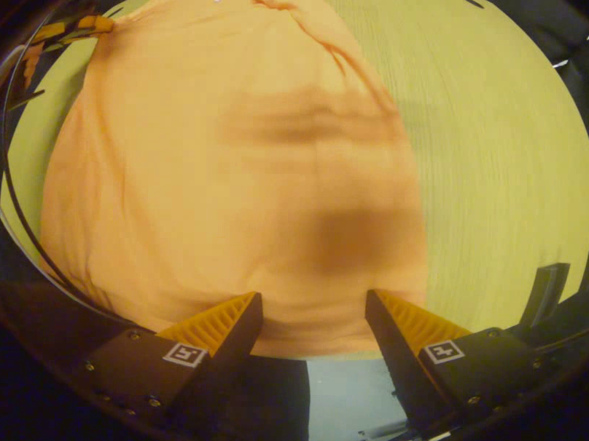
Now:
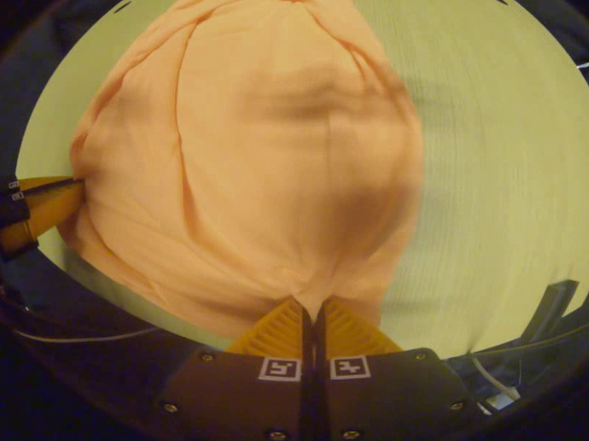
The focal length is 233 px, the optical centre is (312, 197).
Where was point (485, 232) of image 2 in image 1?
[466, 213]
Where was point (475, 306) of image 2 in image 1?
[466, 289]
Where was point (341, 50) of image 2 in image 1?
[323, 52]
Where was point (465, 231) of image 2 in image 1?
[446, 212]
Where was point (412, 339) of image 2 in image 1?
hidden
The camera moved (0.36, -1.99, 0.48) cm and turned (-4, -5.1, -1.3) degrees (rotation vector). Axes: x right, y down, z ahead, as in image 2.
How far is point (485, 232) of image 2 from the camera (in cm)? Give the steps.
Same point in image 1: (466, 213)
Lens distortion: too large to triangulate
Depth by eye ≈ 12.0 cm
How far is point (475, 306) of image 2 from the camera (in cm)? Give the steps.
Same point in image 1: (466, 289)
Lens distortion: too large to triangulate
Depth by eye ≈ 11.8 cm
